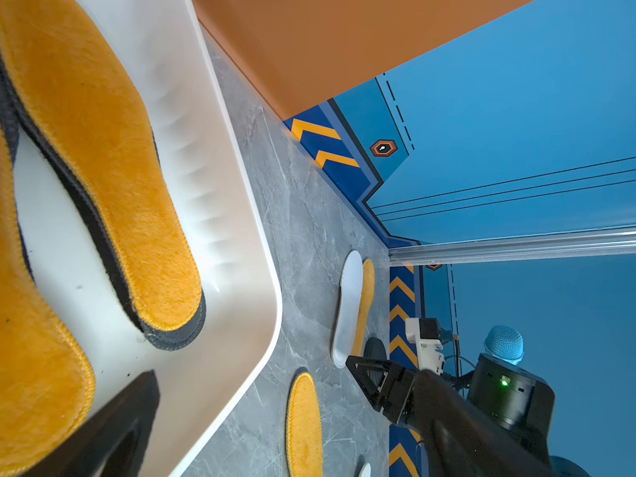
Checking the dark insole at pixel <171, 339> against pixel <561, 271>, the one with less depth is the dark insole at pixel <171, 339>.
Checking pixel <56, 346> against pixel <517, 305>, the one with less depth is pixel <56, 346>.
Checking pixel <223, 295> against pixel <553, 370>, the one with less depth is pixel <223, 295>.
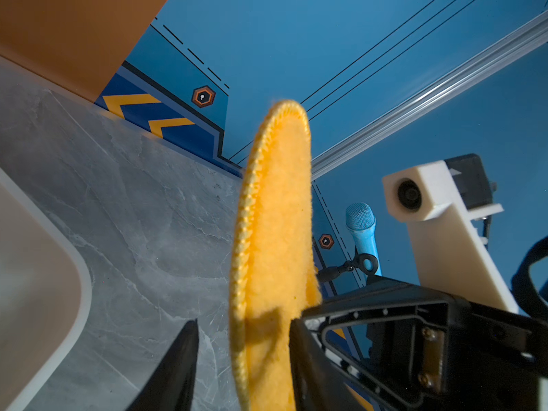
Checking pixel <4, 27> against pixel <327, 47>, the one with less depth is pixel <4, 27>.
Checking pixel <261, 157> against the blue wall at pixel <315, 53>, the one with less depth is pixel <261, 157>.
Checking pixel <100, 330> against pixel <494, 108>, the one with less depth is pixel <100, 330>.
